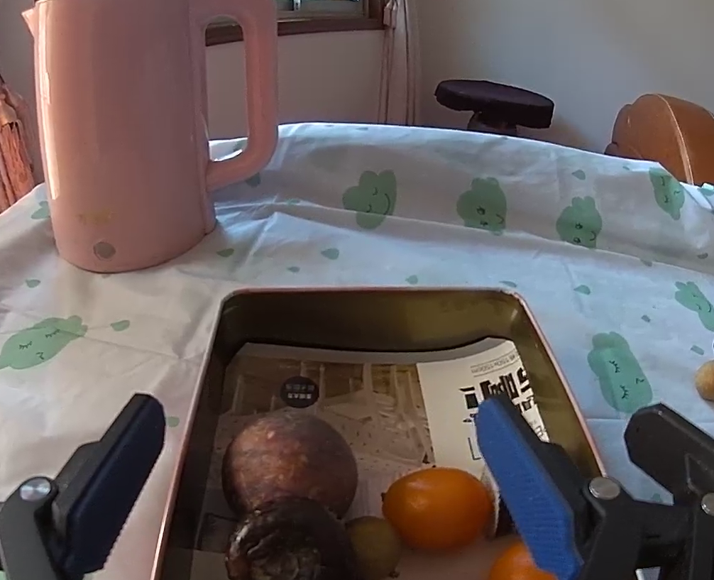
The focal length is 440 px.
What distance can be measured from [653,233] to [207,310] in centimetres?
38.5

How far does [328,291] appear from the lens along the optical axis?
208mm

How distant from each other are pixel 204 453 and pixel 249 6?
27.5cm

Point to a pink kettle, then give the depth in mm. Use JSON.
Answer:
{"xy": [147, 123], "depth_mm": 248}

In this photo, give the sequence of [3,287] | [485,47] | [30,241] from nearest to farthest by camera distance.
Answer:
[3,287] < [30,241] < [485,47]

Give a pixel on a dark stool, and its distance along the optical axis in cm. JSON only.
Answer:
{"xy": [495, 105], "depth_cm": 178.8}

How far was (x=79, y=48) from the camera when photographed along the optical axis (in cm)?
19.8

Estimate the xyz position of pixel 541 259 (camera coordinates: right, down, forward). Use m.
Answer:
(0.148, -0.024, 0.324)

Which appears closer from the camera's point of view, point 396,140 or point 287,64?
point 396,140

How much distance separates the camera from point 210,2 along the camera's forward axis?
0.232 metres

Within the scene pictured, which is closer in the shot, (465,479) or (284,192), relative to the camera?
(465,479)

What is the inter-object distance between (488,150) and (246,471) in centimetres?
33.8

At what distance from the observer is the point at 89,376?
0.650 ft

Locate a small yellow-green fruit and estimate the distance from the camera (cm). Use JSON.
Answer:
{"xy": [374, 542], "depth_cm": 12.7}

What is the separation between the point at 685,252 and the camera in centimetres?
33.1

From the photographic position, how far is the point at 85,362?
0.206m

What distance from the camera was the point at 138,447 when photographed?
0.092 metres

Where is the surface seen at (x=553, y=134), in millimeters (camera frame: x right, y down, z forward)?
(1147, -880, 2207)

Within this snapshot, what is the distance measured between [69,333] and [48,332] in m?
0.017

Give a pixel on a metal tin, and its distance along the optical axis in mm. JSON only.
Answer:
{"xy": [374, 297], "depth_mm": 211}

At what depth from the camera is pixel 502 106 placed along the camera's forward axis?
1.781 m
